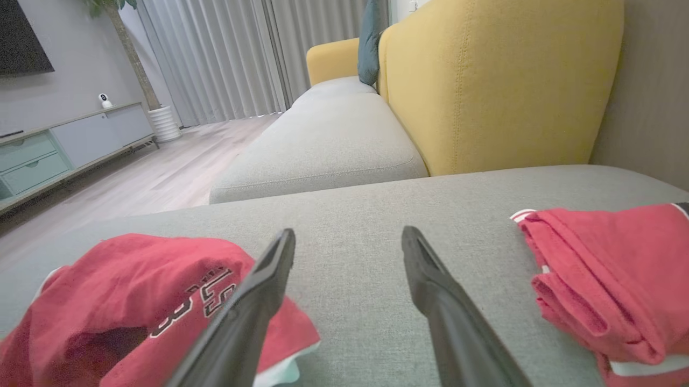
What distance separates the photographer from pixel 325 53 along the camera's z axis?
8.272 ft

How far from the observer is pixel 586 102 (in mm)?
465

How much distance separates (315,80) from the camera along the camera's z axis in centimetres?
268.5

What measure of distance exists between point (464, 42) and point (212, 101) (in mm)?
3959

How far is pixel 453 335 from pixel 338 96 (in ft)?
5.231

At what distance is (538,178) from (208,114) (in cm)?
420.8

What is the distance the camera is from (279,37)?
321.7 centimetres

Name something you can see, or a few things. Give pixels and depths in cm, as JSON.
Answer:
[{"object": "low cabinet", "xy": [54, 144], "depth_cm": 179.2}, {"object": "wood floor", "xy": [140, 187], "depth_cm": 180.9}, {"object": "teal cushion", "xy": [370, 43], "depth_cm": 159.0}, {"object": "yellow backrest", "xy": [501, 80], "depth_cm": 45.1}]

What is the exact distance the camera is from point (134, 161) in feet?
8.246

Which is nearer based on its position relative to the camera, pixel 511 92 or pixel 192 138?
pixel 511 92

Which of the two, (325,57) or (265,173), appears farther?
(325,57)

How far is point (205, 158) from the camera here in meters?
2.191

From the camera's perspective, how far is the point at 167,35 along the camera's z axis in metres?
3.200

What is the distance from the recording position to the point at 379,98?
1.323 metres

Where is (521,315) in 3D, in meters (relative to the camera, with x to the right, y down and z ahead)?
(0.135, 0.077, 0.199)

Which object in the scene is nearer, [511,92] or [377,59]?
[511,92]

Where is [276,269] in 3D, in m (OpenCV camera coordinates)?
(-0.022, 0.017, 0.085)

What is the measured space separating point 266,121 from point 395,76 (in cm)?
248.8
